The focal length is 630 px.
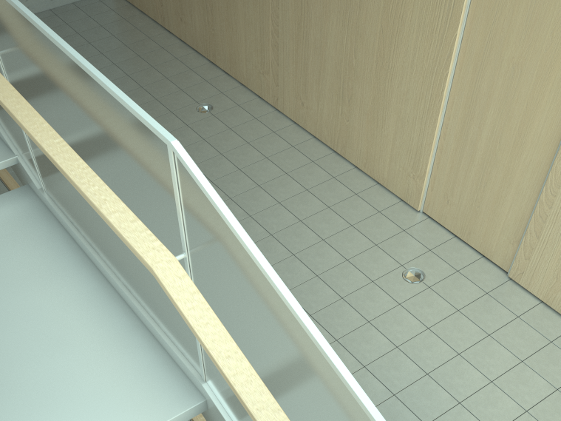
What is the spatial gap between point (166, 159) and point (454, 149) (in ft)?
13.1

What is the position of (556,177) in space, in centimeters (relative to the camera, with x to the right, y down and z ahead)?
(190, -20, 469)

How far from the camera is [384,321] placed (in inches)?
193

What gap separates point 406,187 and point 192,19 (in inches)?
142

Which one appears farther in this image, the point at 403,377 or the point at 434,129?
the point at 434,129

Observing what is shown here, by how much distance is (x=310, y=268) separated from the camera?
5376 mm

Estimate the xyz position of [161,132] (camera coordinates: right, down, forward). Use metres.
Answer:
(-0.32, -0.19, 1.80)

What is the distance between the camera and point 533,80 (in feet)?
15.4

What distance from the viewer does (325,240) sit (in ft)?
18.6

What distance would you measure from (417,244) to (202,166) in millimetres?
2255

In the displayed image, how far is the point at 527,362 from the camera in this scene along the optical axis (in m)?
4.56

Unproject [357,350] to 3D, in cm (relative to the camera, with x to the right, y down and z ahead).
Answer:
(58, 101, 465)

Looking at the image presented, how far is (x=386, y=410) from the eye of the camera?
4.21 metres

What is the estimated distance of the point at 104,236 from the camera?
274 centimetres

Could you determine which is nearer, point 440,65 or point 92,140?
point 92,140

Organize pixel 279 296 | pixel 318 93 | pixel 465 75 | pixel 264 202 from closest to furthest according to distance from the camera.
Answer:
pixel 279 296 < pixel 465 75 < pixel 264 202 < pixel 318 93

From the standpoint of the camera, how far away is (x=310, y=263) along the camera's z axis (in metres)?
5.43

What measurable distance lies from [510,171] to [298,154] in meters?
2.27

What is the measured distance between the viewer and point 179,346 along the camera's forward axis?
8.12 feet

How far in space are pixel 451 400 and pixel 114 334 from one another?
2.63 metres

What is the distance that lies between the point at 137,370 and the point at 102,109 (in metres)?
1.00

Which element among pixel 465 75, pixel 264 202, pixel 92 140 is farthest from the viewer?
pixel 264 202

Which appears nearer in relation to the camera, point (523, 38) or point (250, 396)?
point (250, 396)
